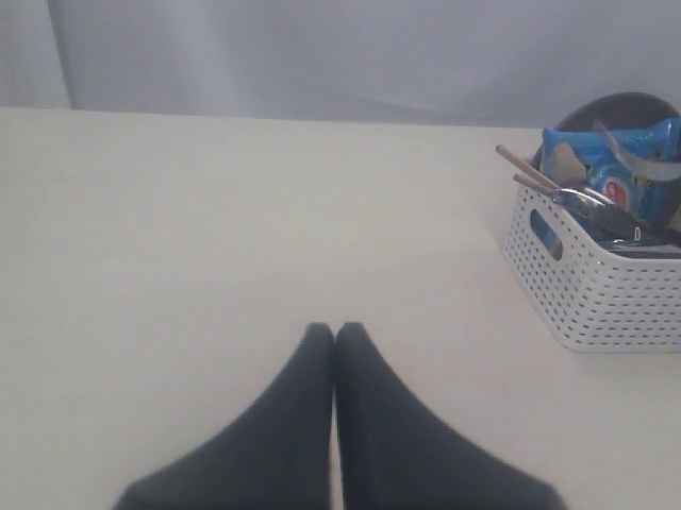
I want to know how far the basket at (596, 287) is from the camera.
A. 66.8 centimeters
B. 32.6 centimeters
B. 32.6 centimeters
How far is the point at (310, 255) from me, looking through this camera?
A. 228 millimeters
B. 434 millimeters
B. 434 millimeters
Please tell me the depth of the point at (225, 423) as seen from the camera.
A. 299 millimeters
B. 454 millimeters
A. 299 millimeters
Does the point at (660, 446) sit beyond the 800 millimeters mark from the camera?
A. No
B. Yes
A. No
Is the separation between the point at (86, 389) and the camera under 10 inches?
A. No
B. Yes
A. No
